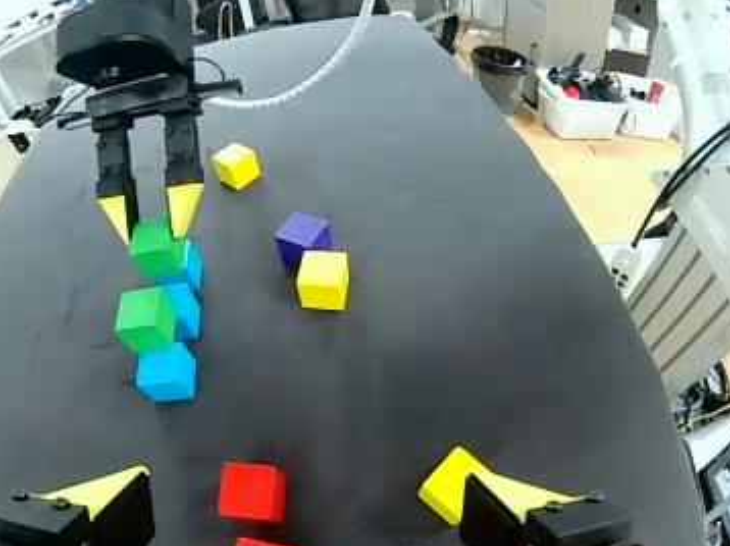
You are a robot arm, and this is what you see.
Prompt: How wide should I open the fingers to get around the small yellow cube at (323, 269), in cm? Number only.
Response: 3.4

